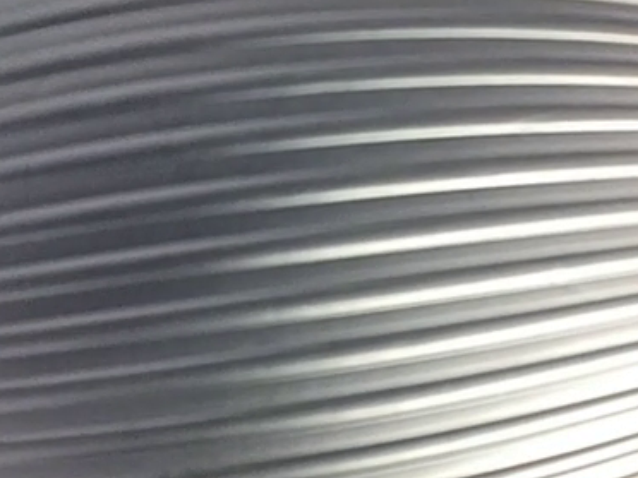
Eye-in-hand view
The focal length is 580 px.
In camera coordinates, the spot at (x=115, y=422) has a depth of 2in.
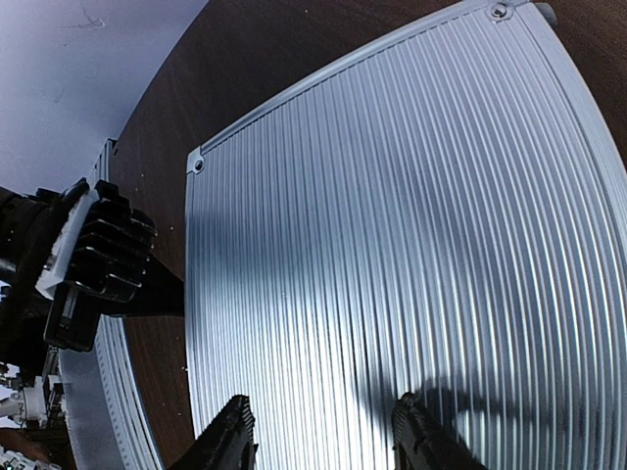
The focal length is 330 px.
In camera coordinates, the spot at (x=213, y=249) has a depth of 6in.
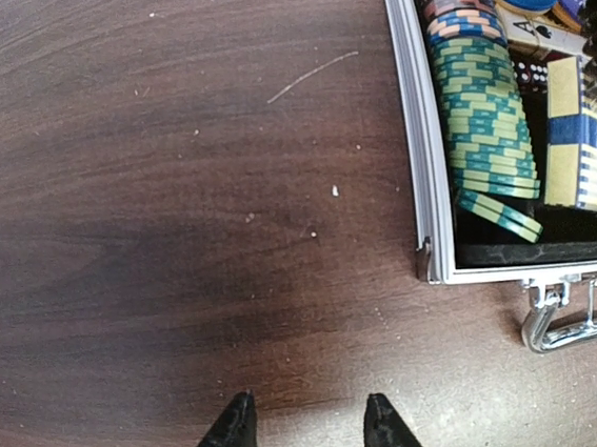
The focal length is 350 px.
In camera coordinates, the spot at (x=482, y=431) has a depth of 5in.
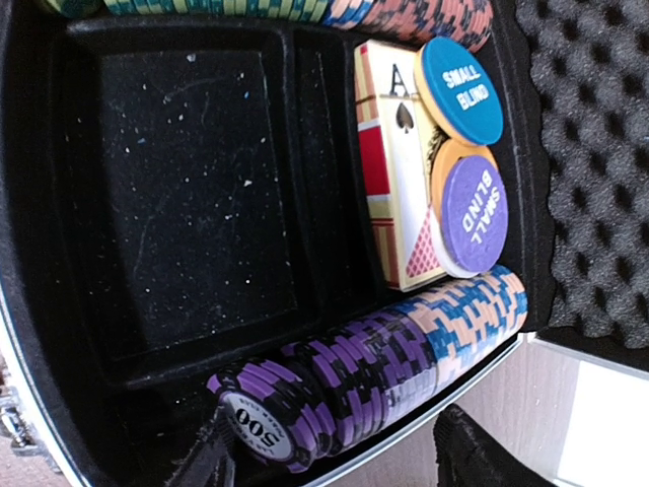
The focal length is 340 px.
In camera coordinates, the spot at (x=220, y=266) has a depth of 4in.
